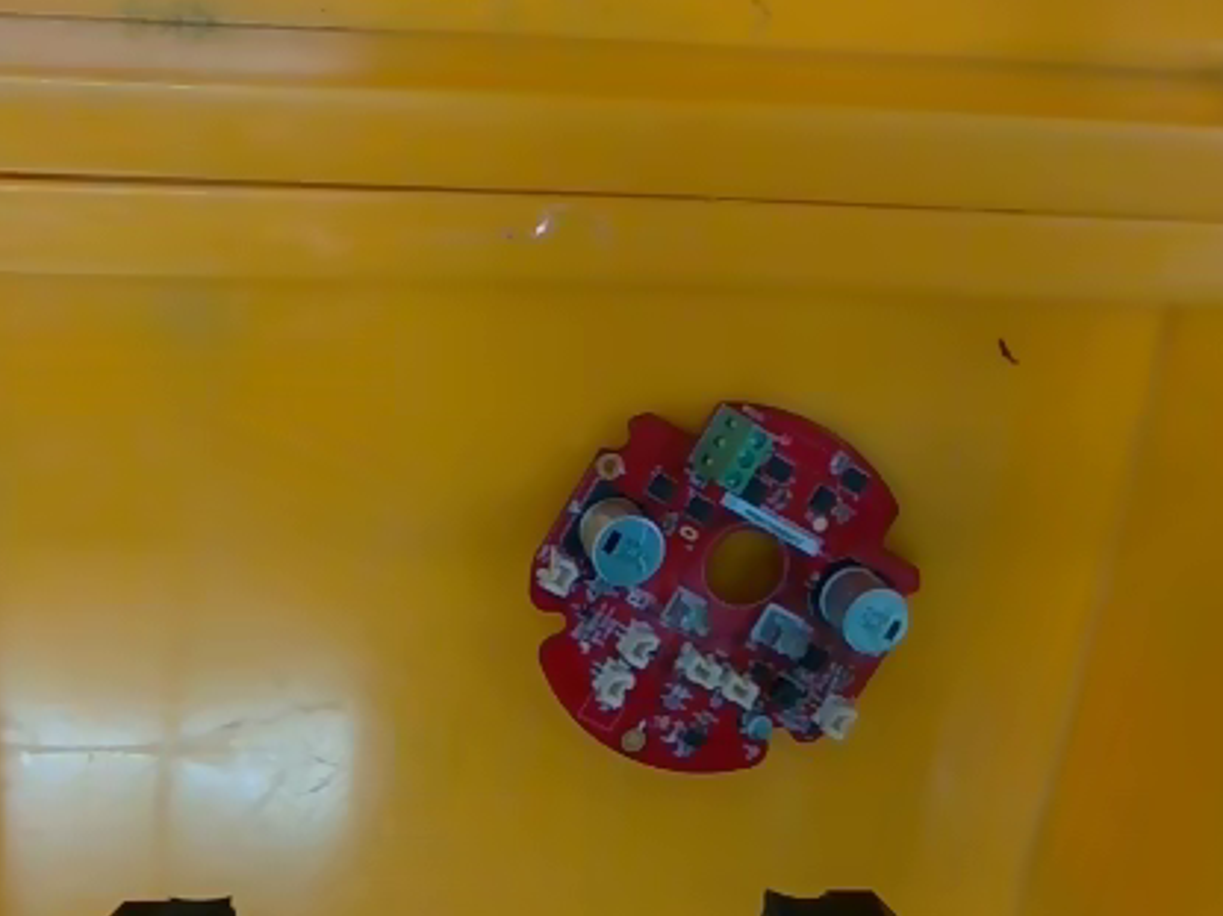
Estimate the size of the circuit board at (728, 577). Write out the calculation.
Actual size ~ 9.1 cm
Opposite edges: (627, 755), (816, 425)
Size in the image = sqrt((816 - 627)**2 + (755 - 425)**2) = 380 px
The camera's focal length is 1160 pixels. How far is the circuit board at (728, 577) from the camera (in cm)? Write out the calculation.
Distance from the camera = focal length * actual size / size in the image = 1160 * 9.1 / 380 = 27.8 cm
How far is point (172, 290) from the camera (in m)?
0.247
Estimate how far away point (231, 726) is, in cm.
28.7
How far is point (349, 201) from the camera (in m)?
0.181
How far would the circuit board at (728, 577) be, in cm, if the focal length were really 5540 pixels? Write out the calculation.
Distance from the camera = focal length * actual size / size in the image = 5540 * 9.1 / 380 = 132.7 cm
